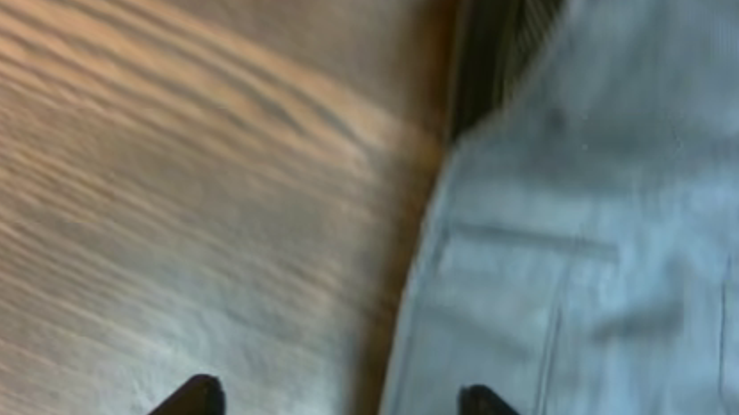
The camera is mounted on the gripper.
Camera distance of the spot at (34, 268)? 18 cm
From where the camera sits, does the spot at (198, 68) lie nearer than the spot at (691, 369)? Yep
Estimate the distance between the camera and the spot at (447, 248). 18 cm
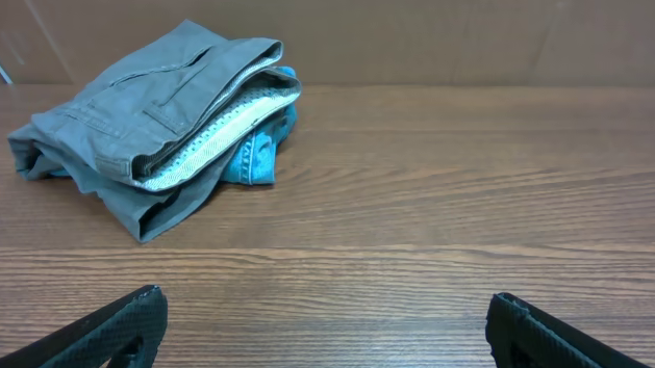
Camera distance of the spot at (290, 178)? 40 cm
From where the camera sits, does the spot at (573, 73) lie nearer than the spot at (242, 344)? Nope
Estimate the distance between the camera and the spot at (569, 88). 61 cm
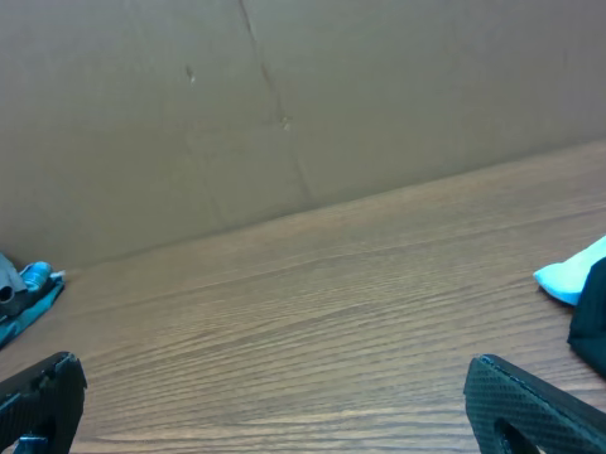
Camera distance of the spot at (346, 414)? 31 cm
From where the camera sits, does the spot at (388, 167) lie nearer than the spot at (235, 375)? Nope
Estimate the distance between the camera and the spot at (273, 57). 56 cm
